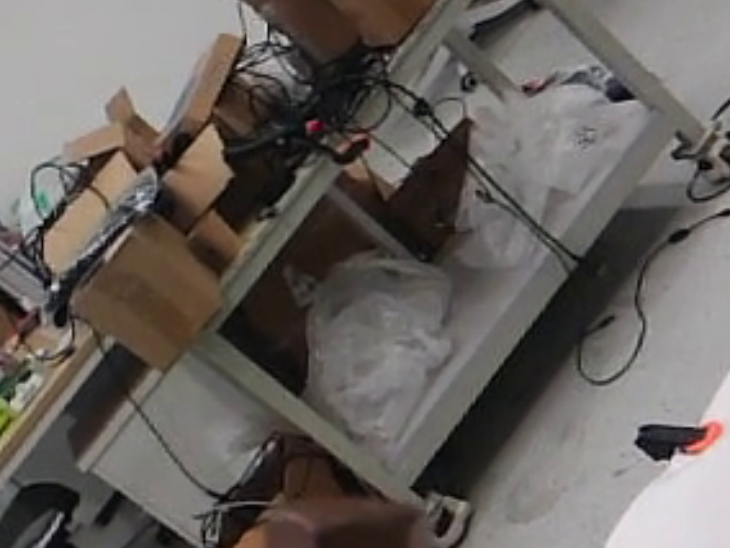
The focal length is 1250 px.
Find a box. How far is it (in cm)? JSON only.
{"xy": [150, 297], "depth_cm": 195.7}
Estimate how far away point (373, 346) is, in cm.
231.5
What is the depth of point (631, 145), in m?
2.122
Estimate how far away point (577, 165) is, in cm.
219.8
